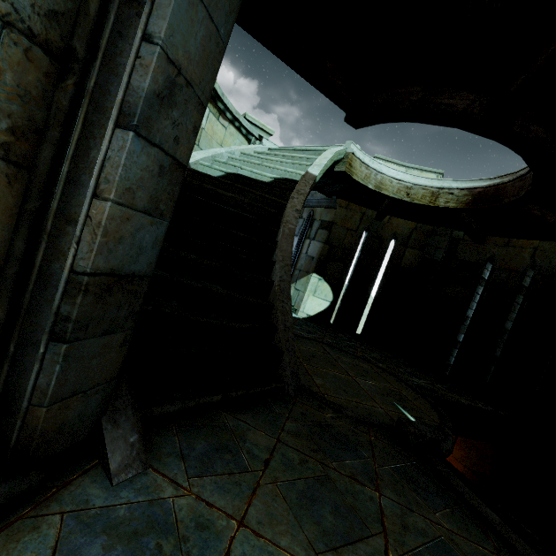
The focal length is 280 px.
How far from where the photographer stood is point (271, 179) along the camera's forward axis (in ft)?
18.8

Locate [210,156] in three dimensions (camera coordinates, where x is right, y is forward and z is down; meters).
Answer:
(-1.41, 5.92, -2.55)

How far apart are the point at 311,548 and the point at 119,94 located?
8.72 ft

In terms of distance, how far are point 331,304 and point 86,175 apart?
348 inches

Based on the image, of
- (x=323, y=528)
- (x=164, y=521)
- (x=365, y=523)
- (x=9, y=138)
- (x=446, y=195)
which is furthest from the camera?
(x=446, y=195)

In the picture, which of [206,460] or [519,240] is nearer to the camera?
[206,460]

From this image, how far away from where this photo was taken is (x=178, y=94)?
1.49 meters

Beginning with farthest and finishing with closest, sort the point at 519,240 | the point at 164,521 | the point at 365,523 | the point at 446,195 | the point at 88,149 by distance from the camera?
the point at 519,240
the point at 446,195
the point at 365,523
the point at 164,521
the point at 88,149

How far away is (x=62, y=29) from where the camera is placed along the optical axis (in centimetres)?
109

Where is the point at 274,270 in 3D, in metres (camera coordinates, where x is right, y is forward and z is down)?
(-0.05, 4.33, -0.12)

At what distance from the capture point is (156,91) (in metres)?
1.35

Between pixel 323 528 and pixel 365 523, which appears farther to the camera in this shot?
pixel 365 523

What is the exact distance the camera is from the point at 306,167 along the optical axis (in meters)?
6.03

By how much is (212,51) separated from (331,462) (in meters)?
3.23

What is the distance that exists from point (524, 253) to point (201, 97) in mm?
8669

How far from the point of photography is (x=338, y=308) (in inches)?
386

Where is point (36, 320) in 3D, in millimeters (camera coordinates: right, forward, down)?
(-1148, 1338, 200)

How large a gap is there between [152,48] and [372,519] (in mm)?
3208

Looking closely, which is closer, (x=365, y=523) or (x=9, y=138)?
(x=9, y=138)

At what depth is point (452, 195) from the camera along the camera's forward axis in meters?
6.12

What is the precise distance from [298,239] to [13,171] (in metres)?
9.78

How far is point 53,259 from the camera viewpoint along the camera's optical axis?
1.32 metres

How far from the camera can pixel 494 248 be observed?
774 cm
